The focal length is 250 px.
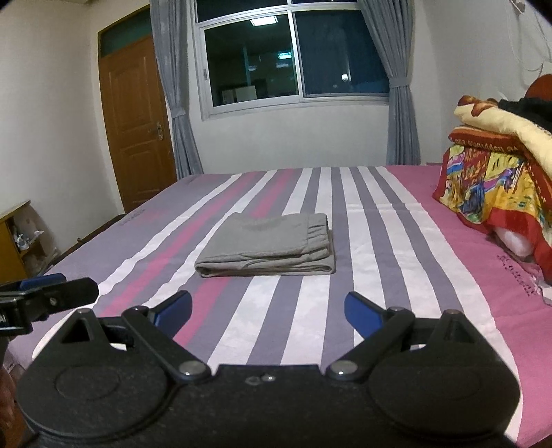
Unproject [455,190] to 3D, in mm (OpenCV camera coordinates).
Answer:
(690, -179, 713)

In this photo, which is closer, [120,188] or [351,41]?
[351,41]

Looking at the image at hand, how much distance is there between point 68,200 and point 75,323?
2.527m

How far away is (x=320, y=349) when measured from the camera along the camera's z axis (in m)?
0.345

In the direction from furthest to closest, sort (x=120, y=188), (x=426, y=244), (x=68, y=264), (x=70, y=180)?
(x=120, y=188) > (x=70, y=180) > (x=68, y=264) > (x=426, y=244)

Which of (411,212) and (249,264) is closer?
(249,264)

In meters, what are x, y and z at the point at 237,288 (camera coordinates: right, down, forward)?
(-0.057, 0.096, 0.494)

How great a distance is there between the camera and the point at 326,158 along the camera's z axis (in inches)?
78.98

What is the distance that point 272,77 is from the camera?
1828mm

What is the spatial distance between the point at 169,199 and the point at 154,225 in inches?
12.12

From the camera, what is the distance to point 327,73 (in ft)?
5.647

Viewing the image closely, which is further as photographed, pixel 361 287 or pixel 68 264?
pixel 68 264

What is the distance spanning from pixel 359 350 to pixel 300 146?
211.9 centimetres

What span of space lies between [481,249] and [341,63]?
189.6cm

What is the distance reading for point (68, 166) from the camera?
176.8 cm

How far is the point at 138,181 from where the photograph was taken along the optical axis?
2340mm

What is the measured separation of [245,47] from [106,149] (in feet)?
5.764

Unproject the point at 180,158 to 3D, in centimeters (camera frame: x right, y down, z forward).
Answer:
(-74.3, -70.7, 202.4)

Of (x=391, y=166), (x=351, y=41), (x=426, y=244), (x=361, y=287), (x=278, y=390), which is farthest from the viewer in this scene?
(x=351, y=41)

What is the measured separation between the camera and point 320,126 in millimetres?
1899

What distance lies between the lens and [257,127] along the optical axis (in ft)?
6.515

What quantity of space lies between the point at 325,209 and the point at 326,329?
0.495 metres

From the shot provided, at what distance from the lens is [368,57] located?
1.570 m
